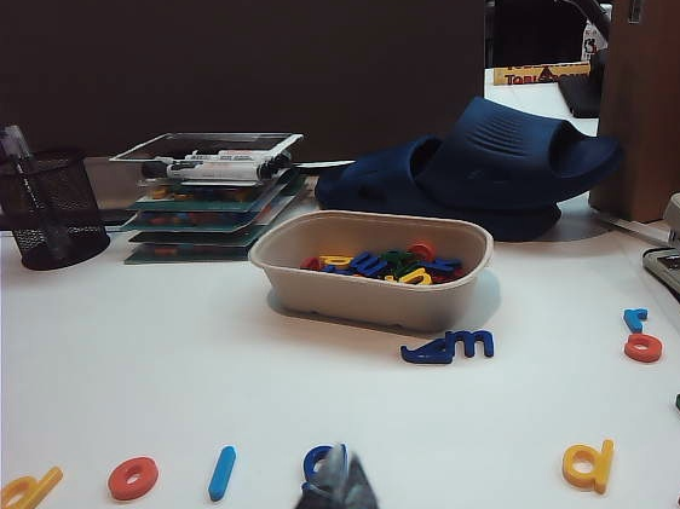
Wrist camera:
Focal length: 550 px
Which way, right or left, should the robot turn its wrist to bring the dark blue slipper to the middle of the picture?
Right
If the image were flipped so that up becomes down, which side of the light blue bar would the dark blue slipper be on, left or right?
Right
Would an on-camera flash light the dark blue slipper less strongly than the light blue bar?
Yes
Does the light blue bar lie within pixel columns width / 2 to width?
No
